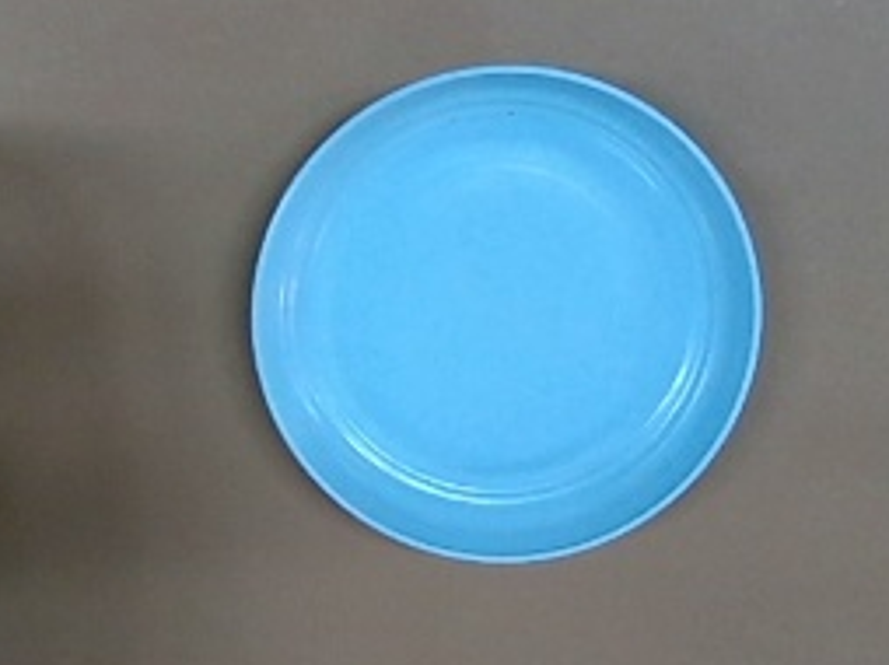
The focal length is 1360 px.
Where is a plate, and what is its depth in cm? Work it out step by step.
Pixel: (509, 274)
Opposite edges: (253, 315), (761, 315)
Size in the image = 761 - 253 = 508 px
Real size ≈ 19.9 cm
Depth = focal length * real size / size in the image = 1360 * 19.9 / 508 = 53.3 cm
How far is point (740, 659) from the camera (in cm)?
57.3
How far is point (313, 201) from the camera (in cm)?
53.4
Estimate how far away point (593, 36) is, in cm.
53.6
